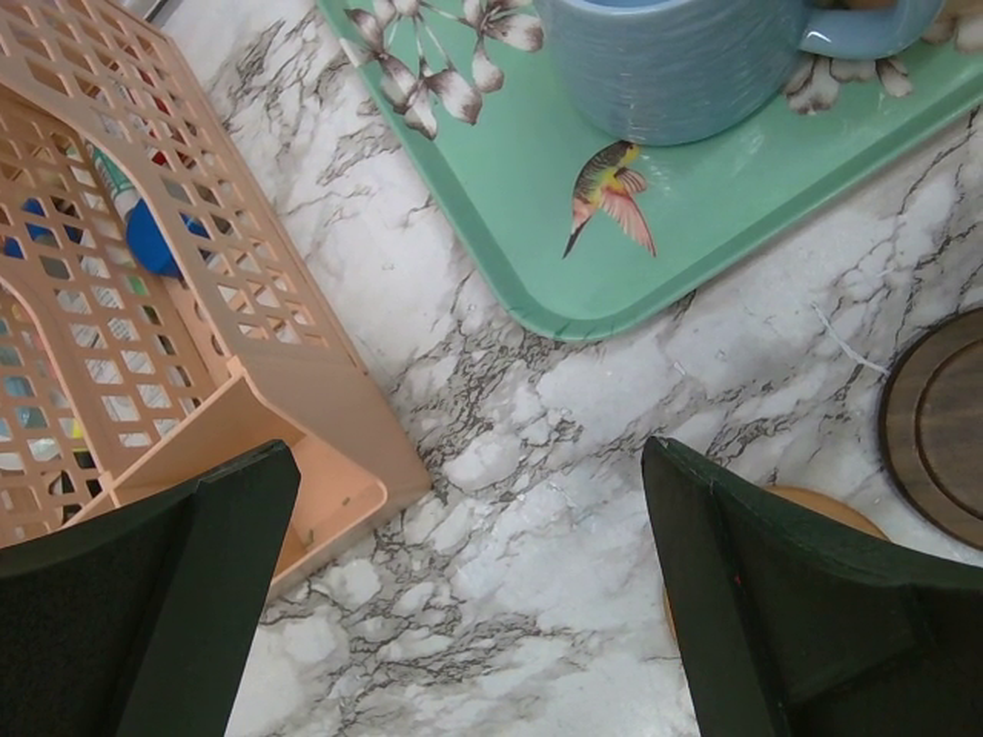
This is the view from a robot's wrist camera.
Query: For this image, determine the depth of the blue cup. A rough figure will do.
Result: 8 inches
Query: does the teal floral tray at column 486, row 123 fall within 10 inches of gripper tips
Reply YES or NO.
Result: YES
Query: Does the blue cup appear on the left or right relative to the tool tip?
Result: Right
